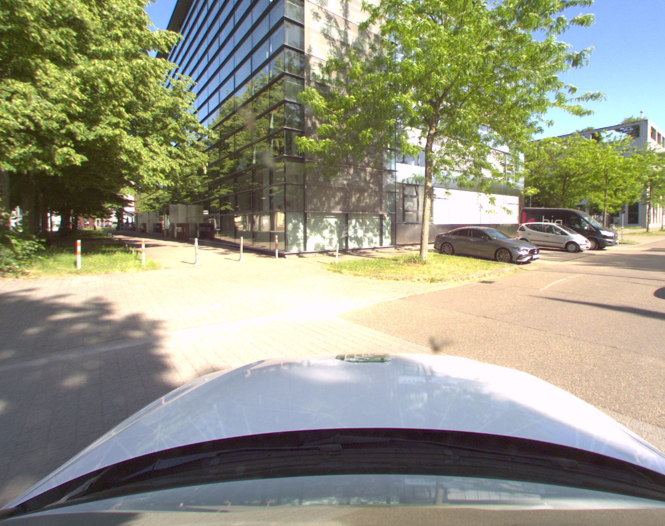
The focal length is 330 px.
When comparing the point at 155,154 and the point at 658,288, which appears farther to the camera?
the point at 155,154

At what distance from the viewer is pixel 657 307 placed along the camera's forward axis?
6147 mm

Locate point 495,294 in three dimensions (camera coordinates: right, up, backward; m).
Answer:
(3.80, -0.72, -7.42)

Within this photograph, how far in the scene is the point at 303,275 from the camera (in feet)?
32.3

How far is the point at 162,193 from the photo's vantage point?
602 inches

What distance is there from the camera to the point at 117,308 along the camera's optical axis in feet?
21.3

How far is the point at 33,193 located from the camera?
13467 mm

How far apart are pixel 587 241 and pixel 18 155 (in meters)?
22.8

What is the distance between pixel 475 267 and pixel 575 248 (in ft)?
33.4

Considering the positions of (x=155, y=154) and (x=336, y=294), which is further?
(x=155, y=154)

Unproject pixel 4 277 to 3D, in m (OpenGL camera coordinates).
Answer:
(-8.14, -0.30, -8.97)

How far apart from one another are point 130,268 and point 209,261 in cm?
259

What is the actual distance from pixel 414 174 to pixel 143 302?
8.32 meters

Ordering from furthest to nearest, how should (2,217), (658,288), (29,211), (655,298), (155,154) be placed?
(29,211) > (155,154) > (2,217) > (658,288) > (655,298)

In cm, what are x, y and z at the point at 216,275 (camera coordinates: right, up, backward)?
(-324, -31, -971)

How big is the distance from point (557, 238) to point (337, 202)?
12.9m

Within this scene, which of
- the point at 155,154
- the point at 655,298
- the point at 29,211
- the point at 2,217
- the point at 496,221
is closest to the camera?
the point at 655,298

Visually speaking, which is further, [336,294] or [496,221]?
[496,221]

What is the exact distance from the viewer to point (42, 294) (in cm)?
755

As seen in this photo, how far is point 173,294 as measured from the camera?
7.61 meters

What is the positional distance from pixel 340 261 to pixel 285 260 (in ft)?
7.24

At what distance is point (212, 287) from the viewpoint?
27.1 feet

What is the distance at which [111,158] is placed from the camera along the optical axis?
36.1ft
